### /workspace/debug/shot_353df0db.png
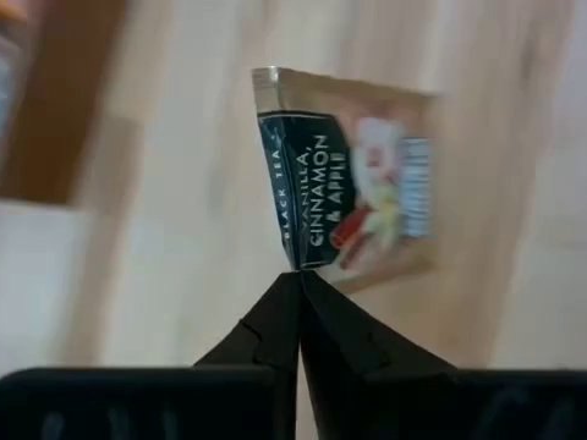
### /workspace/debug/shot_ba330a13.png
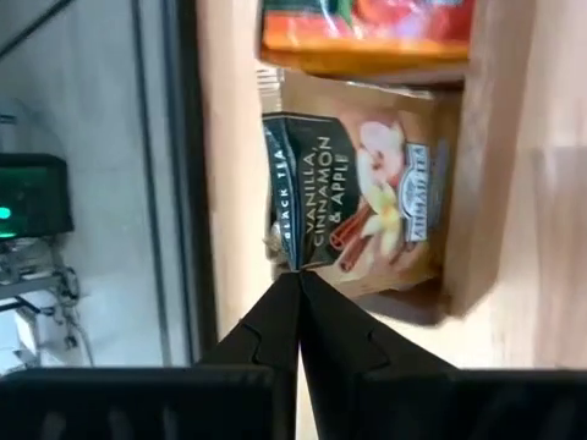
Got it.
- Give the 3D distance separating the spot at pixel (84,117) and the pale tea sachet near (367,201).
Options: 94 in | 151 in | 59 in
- 94 in
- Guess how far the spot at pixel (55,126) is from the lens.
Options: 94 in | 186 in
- 94 in
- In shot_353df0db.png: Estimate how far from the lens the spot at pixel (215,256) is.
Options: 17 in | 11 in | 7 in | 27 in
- 7 in
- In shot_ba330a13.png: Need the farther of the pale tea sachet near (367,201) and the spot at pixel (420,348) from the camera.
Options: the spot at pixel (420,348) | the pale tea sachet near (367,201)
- the pale tea sachet near (367,201)
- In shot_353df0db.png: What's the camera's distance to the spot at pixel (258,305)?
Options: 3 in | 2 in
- 3 in
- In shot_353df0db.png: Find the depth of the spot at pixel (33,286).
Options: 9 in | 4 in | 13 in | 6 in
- 9 in
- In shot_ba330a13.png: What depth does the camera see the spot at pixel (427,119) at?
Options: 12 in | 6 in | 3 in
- 6 in
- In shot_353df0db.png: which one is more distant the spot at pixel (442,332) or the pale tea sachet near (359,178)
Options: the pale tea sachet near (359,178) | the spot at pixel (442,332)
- the spot at pixel (442,332)
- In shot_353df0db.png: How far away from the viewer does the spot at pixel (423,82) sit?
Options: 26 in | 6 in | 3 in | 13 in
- 6 in
